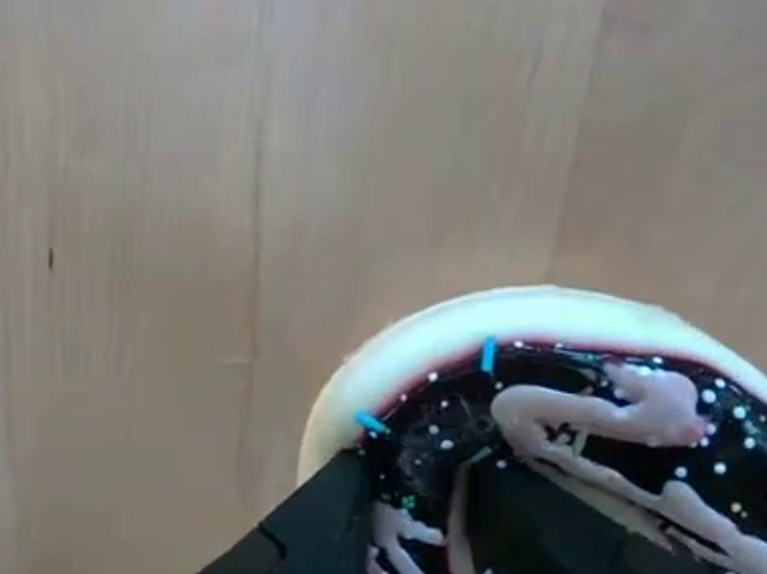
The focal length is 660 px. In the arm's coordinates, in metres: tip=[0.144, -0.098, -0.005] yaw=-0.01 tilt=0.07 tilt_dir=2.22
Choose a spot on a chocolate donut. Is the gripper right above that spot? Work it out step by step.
Chocolate donut: at (563, 380)
Where the gripper would land: (397, 475)
Error right in the image ≈ 0.021 m
Error up in the image ≈ 0.021 m
Image right, in the arm's axes = (cos(yaw), sin(yaw)) = (cos(-0.01), sin(-0.01)) = (1.000, -0.010)
Image up, in the arm's axes = (-sin(yaw), cos(yaw)) = (0.010, 1.000)
Move = error right × image right + error up × image up = 0.021 × (1.000, -0.010) + 0.021 × (0.010, 1.000) = (0.021, 0.021) m
New position = tip + move = (0.144, -0.098) + (0.021, 0.021) = (0.165, -0.077) m
Distance to move = √(0.021² + 0.021²) = 0.030 m
Lined up (within 0.02 m)? 0.030 ≥ 0.02, so no
